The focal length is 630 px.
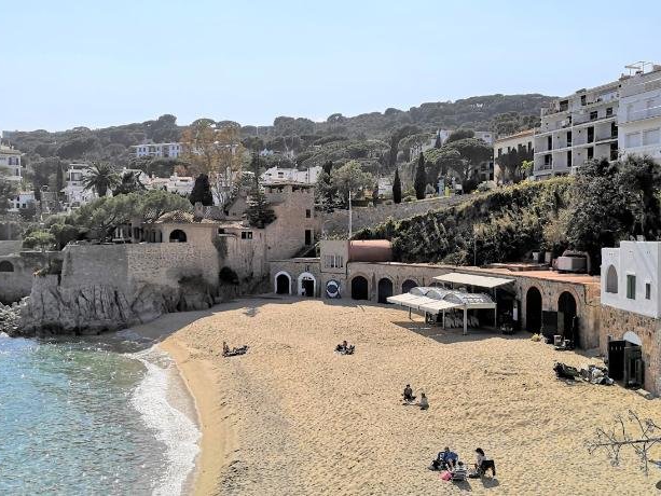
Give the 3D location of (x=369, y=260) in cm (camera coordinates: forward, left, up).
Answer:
(4380, -273, -87)

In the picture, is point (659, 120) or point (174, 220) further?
point (174, 220)

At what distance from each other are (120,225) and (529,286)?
33.0m

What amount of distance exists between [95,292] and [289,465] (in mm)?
28129

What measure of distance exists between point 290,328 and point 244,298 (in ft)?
40.8

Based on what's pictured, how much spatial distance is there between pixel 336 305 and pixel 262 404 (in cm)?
1810

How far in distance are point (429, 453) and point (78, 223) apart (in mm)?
42584

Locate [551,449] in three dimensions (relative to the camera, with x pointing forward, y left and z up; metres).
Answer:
(15.85, -5.67, -5.16)

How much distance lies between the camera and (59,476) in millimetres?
18095

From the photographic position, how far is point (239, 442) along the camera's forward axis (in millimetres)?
19184

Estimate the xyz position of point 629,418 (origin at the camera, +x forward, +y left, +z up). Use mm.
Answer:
(16773, -8141, -4658)

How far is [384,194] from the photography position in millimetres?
67324

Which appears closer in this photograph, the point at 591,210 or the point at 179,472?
the point at 179,472

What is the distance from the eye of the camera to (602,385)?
20.0 meters

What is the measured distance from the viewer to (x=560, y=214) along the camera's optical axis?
122 feet

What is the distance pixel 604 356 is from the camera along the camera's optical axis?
23.0m

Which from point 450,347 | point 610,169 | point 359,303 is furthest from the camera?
point 359,303

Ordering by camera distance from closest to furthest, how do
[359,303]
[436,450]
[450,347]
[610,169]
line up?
[436,450] → [450,347] → [610,169] → [359,303]

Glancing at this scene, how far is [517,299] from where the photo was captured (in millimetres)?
30122

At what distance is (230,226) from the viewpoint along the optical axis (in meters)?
47.8

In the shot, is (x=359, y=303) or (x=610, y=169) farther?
(x=359, y=303)

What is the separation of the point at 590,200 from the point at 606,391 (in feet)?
48.0

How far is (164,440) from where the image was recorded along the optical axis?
20.6m
